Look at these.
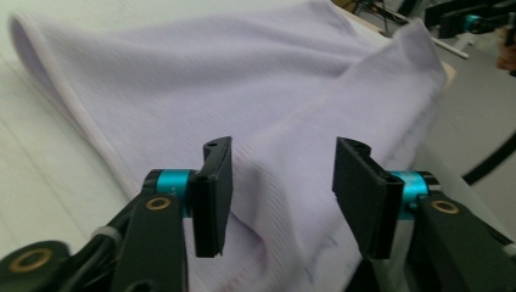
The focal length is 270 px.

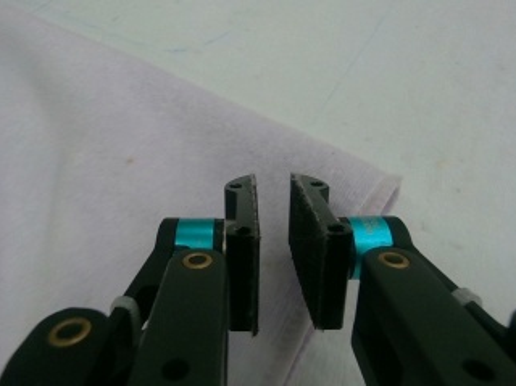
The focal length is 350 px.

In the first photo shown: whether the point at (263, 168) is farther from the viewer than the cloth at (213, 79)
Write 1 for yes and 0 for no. 0
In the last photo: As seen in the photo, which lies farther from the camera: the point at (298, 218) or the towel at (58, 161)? The towel at (58, 161) is further away.
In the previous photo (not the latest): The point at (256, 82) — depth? 235 millimeters, roughly.
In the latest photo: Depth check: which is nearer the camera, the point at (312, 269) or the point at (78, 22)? The point at (312, 269), it seems.
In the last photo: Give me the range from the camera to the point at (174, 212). Roughly 128 millimeters from the viewpoint.
